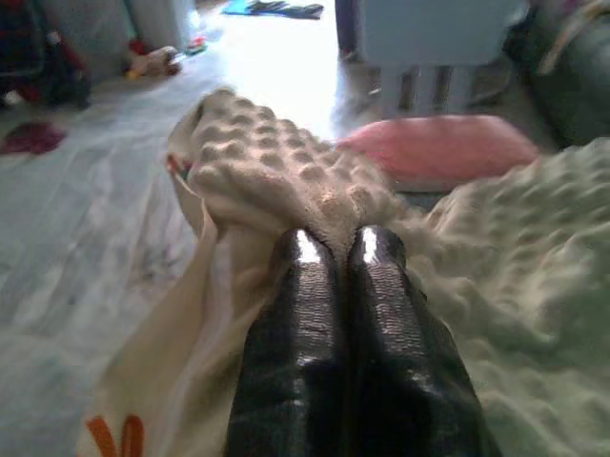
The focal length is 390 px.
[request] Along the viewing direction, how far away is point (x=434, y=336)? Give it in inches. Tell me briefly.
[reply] In this image, the depth of point (x=434, y=336) is roughly 2.4 inches.
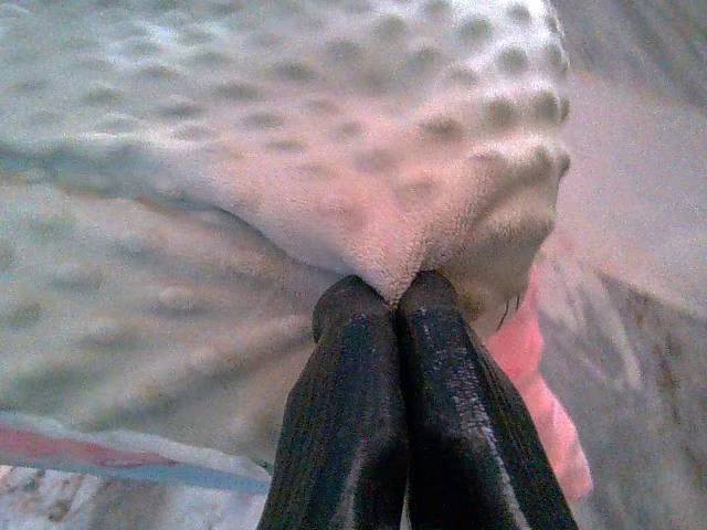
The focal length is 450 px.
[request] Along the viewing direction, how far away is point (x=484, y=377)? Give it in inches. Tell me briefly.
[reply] In this image, the depth of point (x=484, y=377) is roughly 2.5 inches.
